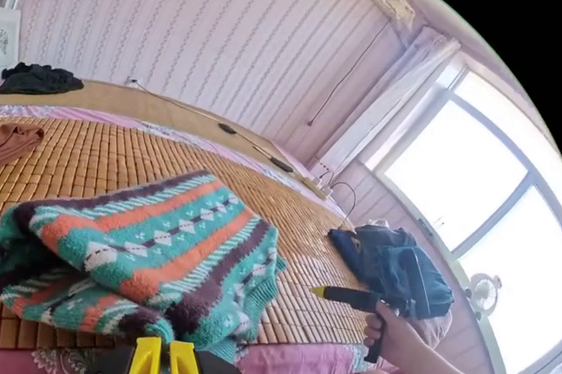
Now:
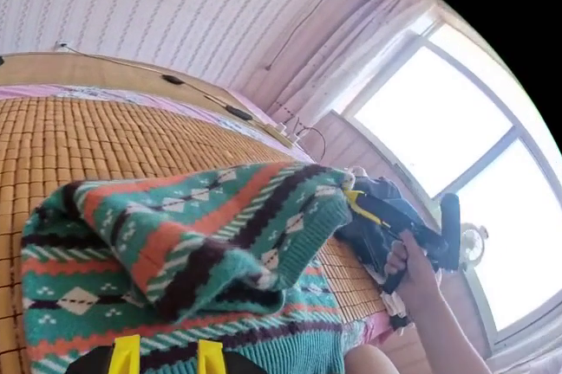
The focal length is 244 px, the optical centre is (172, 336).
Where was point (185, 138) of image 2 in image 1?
[238, 182]
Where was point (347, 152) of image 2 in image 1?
[376, 207]
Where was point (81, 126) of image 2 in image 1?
[161, 159]
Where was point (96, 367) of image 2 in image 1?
moved
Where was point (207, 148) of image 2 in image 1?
[256, 193]
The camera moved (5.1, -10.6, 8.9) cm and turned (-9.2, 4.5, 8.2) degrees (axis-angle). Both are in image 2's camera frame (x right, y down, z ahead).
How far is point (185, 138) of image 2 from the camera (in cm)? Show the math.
In image 1: (238, 182)
Lens distortion: too large to triangulate
Depth ≈ 51.4 cm
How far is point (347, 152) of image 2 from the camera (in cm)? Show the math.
In image 1: (376, 207)
Lens distortion: too large to triangulate
Depth ≈ 114.9 cm
